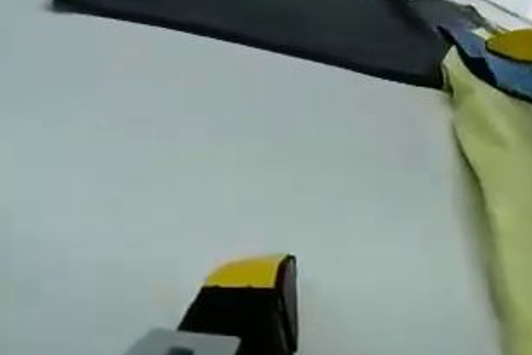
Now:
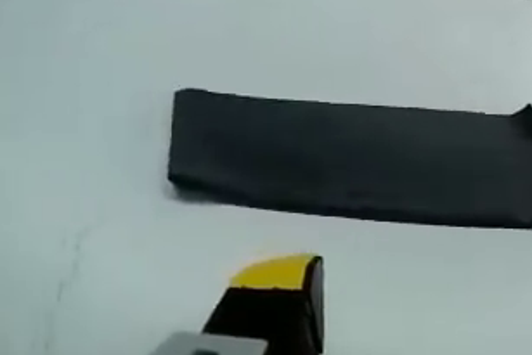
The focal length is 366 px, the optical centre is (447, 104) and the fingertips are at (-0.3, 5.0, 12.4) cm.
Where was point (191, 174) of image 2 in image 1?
out of view
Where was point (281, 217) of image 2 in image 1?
[135, 28]
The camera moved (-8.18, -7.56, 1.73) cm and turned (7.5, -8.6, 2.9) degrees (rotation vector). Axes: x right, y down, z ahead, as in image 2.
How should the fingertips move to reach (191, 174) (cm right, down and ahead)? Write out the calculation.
Match in image 1: out of view, so can't triangulate
Depth by eye ≈ 15.5 cm
Right of the camera ≈ -13.4 cm
Down from the camera ≈ 3.6 cm
From the fingertips = (right, down, depth) − fingertips = (-13.4, 3.6, 15.5) − (-0.3, 5.0, 12.4) = (-13.1, -1.4, 3.1) cm
Between the fingers? no
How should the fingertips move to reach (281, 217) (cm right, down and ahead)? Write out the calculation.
Match in image 1: (135, 28)
Lens distortion: too large to triangulate
Depth by eye ≈ 17.0 cm
Right of the camera ≈ -8.6 cm
Down from the camera ≈ 5.9 cm
From the fingertips = (right, down, depth) − fingertips = (-8.6, 5.9, 17.0) − (-0.3, 5.0, 12.4) = (-8.3, 0.9, 4.6) cm
Between the fingers? no
